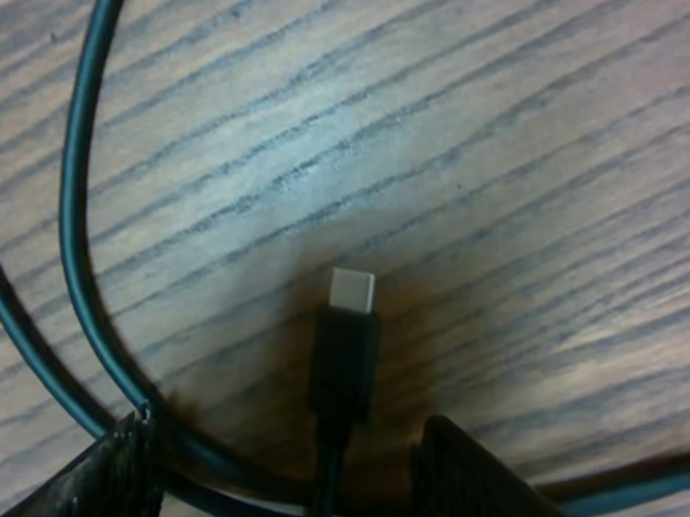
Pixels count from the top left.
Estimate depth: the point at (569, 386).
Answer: 11.0 centimetres
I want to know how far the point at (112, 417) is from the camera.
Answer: 10.6 centimetres
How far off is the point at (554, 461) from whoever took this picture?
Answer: 10.9 centimetres
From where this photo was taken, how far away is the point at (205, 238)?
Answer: 10.8 centimetres
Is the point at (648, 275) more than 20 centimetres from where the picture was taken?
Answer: no
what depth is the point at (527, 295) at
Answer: 11.0 centimetres
